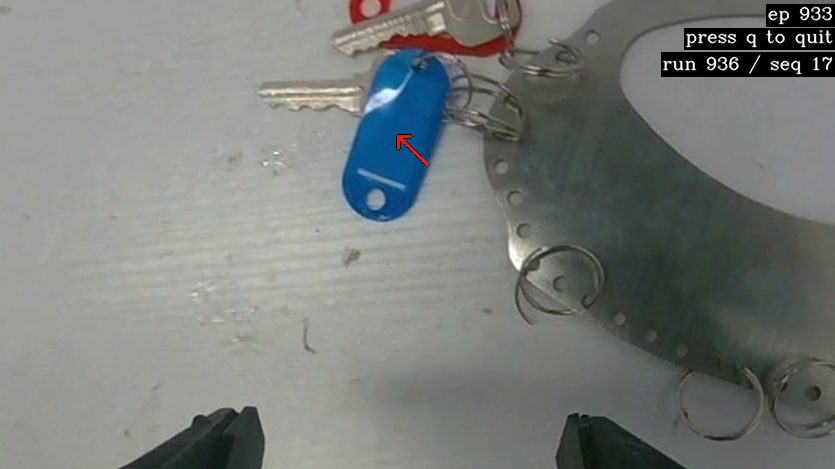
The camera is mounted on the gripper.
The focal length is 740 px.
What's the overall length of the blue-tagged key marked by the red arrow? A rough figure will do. It's about 5 cm long.
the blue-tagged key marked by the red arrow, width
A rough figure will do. About 2 cm across.
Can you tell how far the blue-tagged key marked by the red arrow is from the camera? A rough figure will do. Around 21 cm.
